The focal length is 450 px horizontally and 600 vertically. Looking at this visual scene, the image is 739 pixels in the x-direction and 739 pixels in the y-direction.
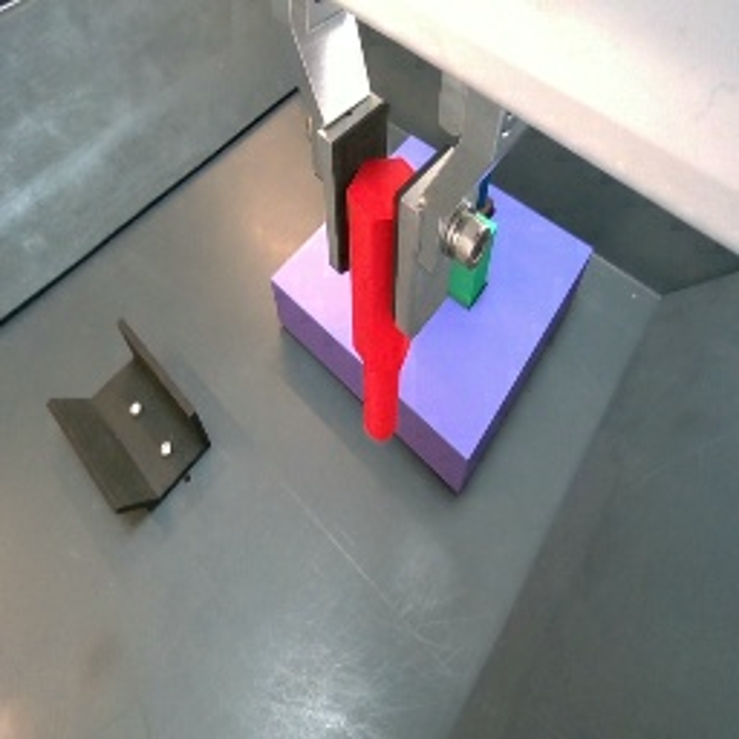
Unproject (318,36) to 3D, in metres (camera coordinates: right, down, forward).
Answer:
(-0.011, -0.066, 0.118)

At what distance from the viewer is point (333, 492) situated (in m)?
0.403

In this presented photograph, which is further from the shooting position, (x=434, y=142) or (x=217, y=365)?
(x=434, y=142)

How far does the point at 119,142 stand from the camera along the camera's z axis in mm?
553

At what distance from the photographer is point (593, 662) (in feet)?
0.925

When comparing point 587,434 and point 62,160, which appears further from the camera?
point 62,160

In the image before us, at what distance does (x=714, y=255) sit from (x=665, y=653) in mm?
325

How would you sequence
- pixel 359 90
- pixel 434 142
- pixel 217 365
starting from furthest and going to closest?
pixel 434 142 → pixel 217 365 → pixel 359 90

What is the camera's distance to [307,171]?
23.53 inches

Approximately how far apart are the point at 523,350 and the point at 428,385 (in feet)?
0.296

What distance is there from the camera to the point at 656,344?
1.443 feet

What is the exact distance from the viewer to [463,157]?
0.337 feet

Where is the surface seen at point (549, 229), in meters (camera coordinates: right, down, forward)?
(0.195, -0.108, 0.464)

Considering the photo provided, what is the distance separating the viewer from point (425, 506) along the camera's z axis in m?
0.395

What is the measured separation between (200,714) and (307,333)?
0.257m

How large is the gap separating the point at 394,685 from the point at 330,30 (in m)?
0.329

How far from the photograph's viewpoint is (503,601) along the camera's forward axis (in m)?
0.360

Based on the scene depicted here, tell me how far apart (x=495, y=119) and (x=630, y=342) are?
454 mm

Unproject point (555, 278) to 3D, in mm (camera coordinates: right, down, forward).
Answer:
(188, -66, 434)

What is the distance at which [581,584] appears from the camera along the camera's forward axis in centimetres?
32.2

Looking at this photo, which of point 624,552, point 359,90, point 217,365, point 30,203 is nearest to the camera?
point 359,90

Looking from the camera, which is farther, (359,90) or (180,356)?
(180,356)
